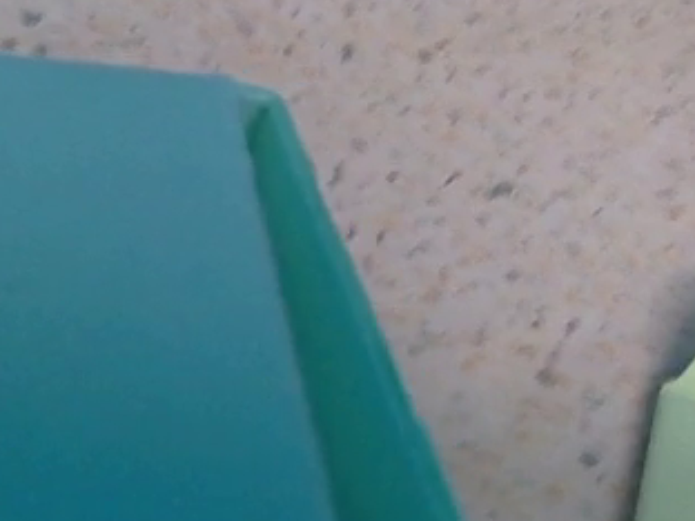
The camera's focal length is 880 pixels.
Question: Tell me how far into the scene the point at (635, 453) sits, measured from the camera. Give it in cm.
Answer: 18.1 cm

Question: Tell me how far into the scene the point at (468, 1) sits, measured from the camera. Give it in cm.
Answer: 23.0 cm

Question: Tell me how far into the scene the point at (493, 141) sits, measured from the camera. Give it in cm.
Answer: 20.9 cm

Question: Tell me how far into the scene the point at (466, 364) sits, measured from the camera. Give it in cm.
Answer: 17.6 cm

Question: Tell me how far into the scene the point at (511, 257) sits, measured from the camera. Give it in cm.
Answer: 19.4 cm

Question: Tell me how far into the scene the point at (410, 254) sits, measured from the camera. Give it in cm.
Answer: 18.5 cm

